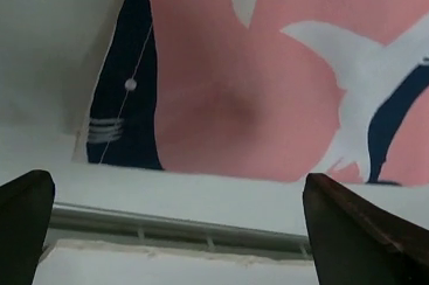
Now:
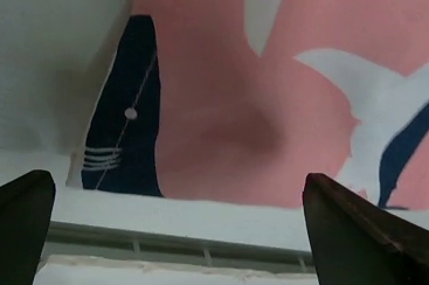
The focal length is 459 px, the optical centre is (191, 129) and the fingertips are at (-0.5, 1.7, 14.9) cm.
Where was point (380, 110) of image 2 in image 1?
[364, 80]
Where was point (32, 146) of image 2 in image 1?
[40, 122]
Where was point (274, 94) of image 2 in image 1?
[263, 66]
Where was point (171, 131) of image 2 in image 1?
[168, 104]
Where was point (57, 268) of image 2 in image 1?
[65, 252]
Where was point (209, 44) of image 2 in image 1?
[200, 18]
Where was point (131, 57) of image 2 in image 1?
[129, 30]
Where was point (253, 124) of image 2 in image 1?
[244, 97]
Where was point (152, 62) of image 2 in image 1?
[149, 34]
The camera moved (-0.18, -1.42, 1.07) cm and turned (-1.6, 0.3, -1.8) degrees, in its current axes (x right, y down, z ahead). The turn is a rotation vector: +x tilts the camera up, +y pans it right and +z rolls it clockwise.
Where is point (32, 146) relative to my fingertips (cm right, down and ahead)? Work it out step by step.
Match in image 1: (40, 122)
Lens distortion: small
With the camera's turn undone = (40, 122) rotated by (1.6, -0.3, 1.8) degrees = (38, 104)
Shift in y = 104 − 146 = -42 px
Pixels from centre = 104 − 129 = -25 px
Depth = (focal length × move down − pixels from centre × move ahead) / shift = (459 × (-1.42) − (-25) × 1.07) / (-42) = (-651.78 − (-26.75)) / (-42) = -625.03 / (-42) = 14.9 cm
Right of the camera = (x − centre x) × depth / focal length = (32 − 191) × 14.9 / 459 = -5.2 cm
Down from the camera = (y − centre y) × depth / focal length = (146 − 129) × 14.9 / 459 = 0.6 cm
From the fingertips = (right, down, depth) − fingertips = (-5.2, 0.6, 14.9) − (-0.5, 1.7, 14.9) = (-4.7, -1.1, 0.0) cm
Would the fingertips close on that exact spot? maybe
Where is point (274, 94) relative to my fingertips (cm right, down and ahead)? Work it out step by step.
Match in image 1: (263, 66)
Lens distortion: small
With the camera's turn undone = (263, 66) rotated by (1.6, -0.3, 1.8) degrees = (263, 55)
Shift in y = 55 − 94 = -39 px
Pixels from centre = 55 − 129 = -74 px
Depth = (focal length × move down − pixels from centre × move ahead) / shift = (459 × (-1.42) − (-74) × 1.07) / (-39) = (-651.78 − (-79.18)) / (-39) = -572.6 / (-39) = 14.7 cm
Right of the camera = (x − centre x) × depth / focal length = (274 − 191) × 14.7 / 459 = 2.7 cm
Down from the camera = (y − centre y) × depth / focal length = (94 − 129) × 14.7 / 459 = -1.1 cm
From the fingertips = (right, down, depth) − fingertips = (2.7, -1.1, 14.7) − (-0.5, 1.7, 14.9) = (3.2, -2.8, -0.2) cm
Would the fingertips close on that exact spot? no
